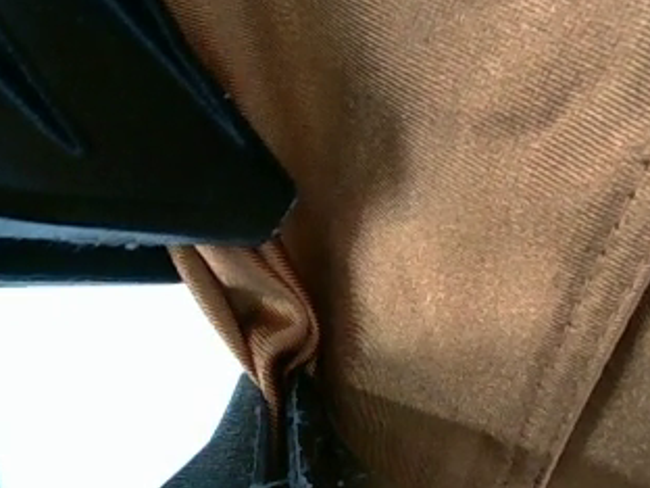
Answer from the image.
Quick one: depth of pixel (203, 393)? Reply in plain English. It's roughly 18.0 cm from the lens.
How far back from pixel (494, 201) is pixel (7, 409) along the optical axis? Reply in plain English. by 17.4 cm
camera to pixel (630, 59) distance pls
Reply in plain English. 9.5 cm or so.
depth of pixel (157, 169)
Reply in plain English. 11.0 cm, roughly.
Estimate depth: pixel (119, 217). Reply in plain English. Roughly 10.5 cm from the viewpoint.
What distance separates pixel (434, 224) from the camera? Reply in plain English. 12.0 cm, roughly.
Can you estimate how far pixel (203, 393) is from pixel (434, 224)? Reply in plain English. Around 8.2 cm, point to point.
